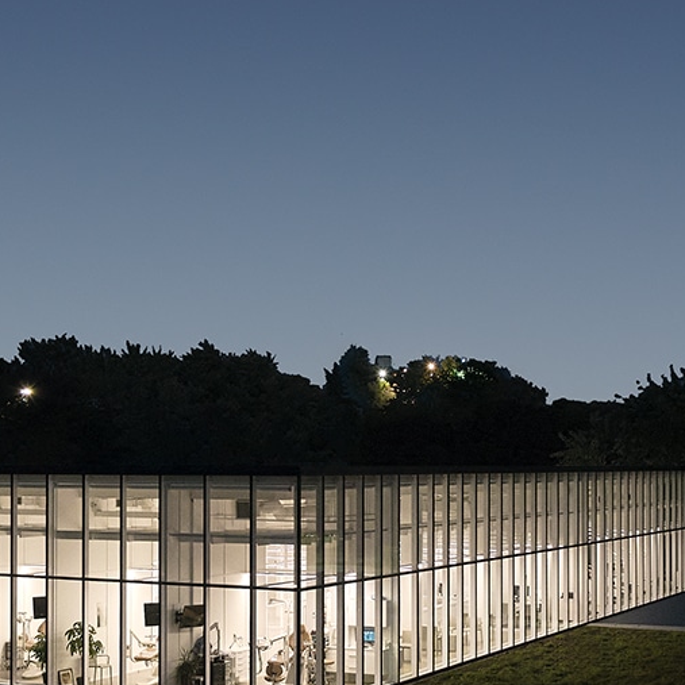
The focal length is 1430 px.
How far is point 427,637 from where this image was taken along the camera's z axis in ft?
111

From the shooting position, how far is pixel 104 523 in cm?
3133

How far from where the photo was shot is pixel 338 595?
30391 mm

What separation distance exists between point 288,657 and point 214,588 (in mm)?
2171

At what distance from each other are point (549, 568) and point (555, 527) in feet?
4.02

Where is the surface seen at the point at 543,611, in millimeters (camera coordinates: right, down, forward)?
(5775, 7714, 40480)

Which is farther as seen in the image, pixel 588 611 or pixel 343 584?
pixel 588 611

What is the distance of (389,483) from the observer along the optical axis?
3258cm

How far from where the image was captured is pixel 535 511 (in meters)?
40.1

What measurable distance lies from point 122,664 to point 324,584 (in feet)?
16.1

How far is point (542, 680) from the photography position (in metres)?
33.8

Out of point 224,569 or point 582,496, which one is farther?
point 582,496

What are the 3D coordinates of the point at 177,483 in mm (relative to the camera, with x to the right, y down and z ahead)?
(-3548, 3032, 30503)

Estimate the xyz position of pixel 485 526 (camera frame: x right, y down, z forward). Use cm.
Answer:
(374, 481, 3703)

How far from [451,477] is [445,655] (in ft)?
14.5

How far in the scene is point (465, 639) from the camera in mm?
35747

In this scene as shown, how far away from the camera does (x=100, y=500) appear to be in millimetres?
31420

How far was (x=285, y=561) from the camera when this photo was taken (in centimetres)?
2951

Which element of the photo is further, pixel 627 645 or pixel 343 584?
pixel 627 645

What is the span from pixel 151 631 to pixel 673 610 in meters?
27.9

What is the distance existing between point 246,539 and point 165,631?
9.23ft
